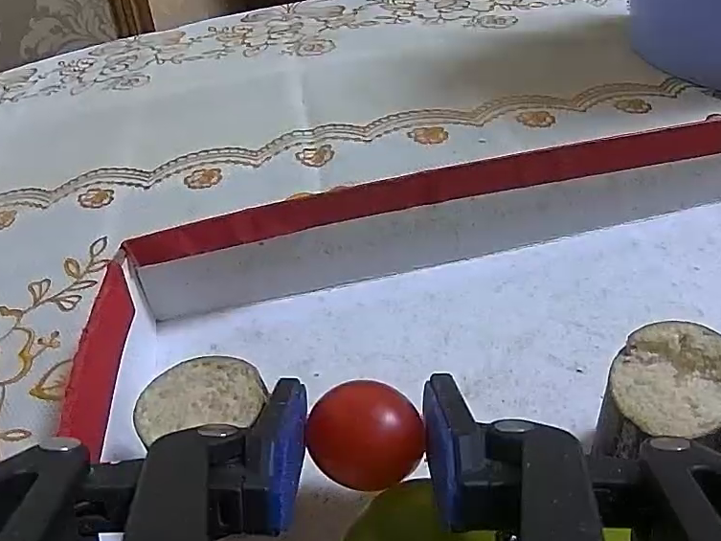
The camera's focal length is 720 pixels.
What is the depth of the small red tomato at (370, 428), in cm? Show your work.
True span ≈ 2.3 cm
Endpoints: (320, 471), (407, 399)
Span in the image = sqrt((407 - 320)^2 + (471 - 399)^2) = 113 px
Depth = focal length * true span / span in the image = 720 * 2.3 / 113 = 14.7 cm
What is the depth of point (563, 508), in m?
0.080
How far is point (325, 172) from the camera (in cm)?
31.4
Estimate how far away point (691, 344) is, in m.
0.159
